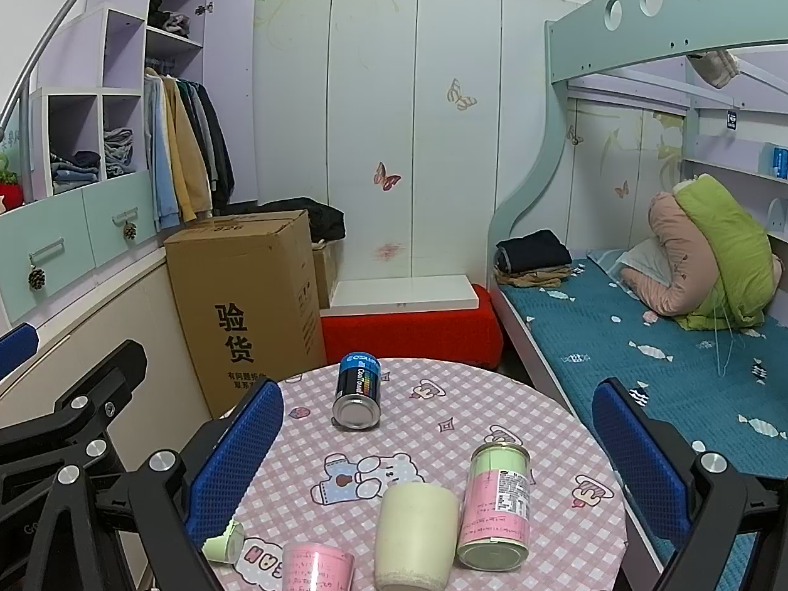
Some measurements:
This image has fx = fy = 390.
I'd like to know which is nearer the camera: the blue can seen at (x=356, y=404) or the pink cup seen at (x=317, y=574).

the pink cup

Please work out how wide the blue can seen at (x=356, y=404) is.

5.8 cm

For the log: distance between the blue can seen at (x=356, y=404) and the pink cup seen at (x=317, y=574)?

24.8 cm

